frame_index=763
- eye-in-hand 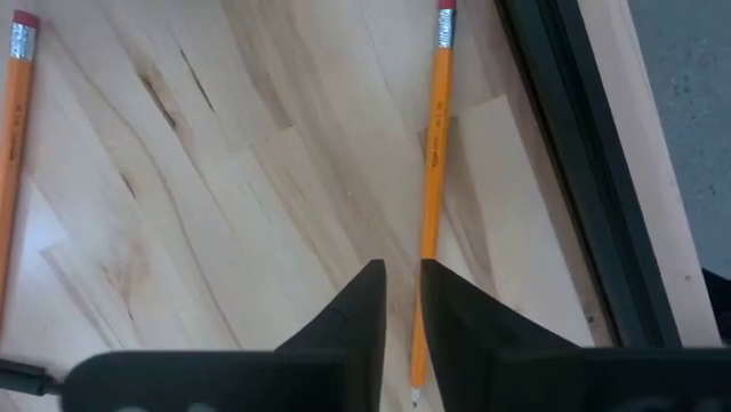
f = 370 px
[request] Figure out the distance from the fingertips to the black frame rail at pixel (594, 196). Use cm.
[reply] Around 9.4 cm to the black frame rail at pixel (594, 196).
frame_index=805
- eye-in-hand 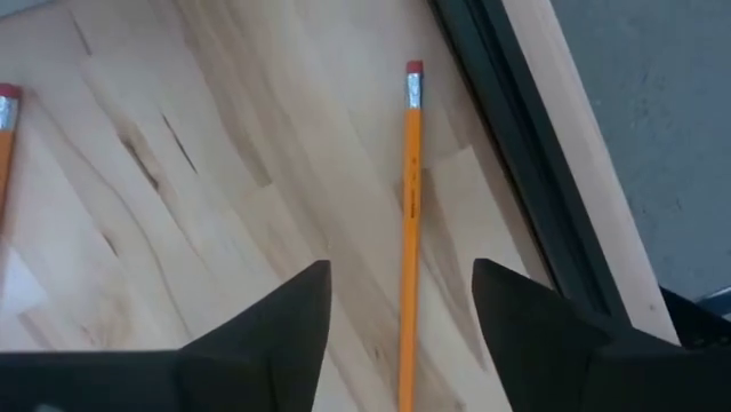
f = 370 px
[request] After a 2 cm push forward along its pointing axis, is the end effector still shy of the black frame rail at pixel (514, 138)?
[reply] yep
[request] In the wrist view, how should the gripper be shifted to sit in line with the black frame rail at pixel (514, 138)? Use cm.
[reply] About 5.0 cm right and 2.9 cm up.
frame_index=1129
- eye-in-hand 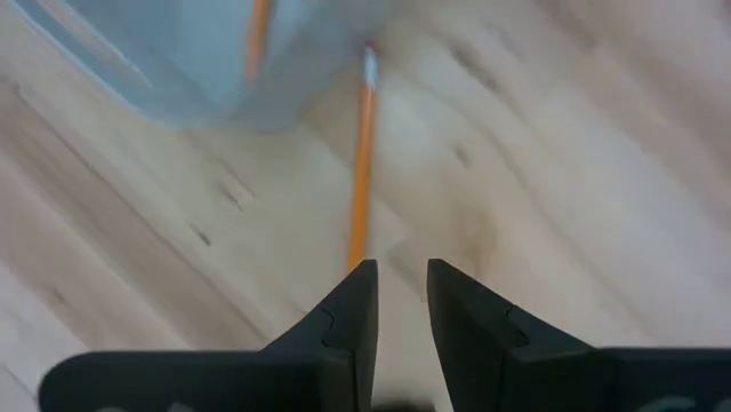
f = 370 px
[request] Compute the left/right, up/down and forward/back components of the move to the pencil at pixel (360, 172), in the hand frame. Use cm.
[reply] Shift 1.4 cm left, 0.6 cm up and 8.9 cm forward.
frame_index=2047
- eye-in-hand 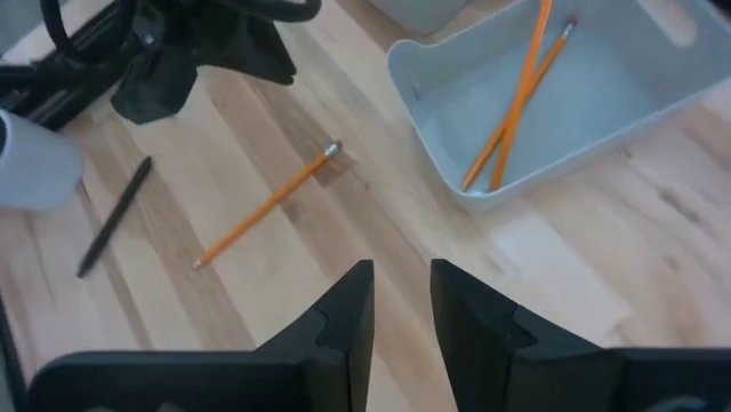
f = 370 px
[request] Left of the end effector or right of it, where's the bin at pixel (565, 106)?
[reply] For the bin at pixel (565, 106), it's right.
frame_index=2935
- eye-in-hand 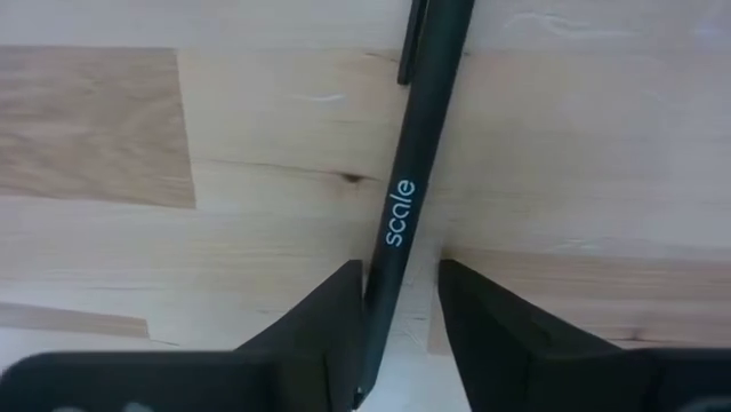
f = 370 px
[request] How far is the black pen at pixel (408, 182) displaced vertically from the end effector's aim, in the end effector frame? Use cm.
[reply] Jog 3.1 cm up.
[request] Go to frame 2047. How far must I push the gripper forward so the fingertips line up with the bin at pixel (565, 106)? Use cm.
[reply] About 23.2 cm along the axis.
